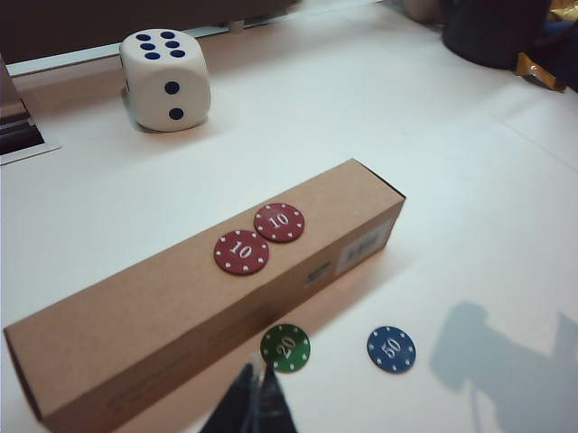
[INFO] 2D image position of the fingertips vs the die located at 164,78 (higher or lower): lower
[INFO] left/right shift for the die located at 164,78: 0.129 meters to the left
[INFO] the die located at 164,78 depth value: 0.419 meters
